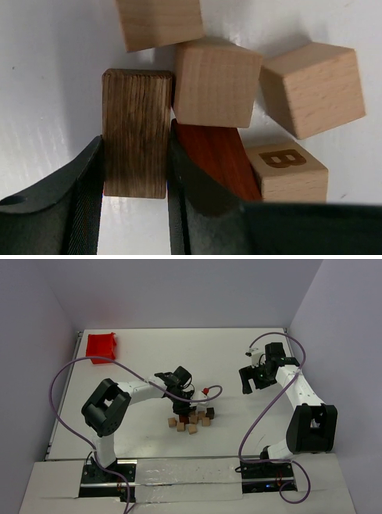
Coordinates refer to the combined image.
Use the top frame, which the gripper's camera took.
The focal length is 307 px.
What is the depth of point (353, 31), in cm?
14.2
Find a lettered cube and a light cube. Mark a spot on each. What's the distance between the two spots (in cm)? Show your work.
Lettered cube: at (286, 166), depth ≈ 13.6 cm
Light cube: at (216, 83), depth ≈ 11.6 cm
Difference in the image plane ≈ 5.1 cm
Depth difference = 13.6 − 11.6 = 2.0 cm
Total distance = √(difference in the image plane² + depth difference²) = √(5.1² + 2.0²) = 5.5 cm
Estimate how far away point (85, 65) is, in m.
0.141
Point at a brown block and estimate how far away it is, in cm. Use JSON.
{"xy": [136, 130], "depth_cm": 13.4}
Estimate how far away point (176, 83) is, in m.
0.125
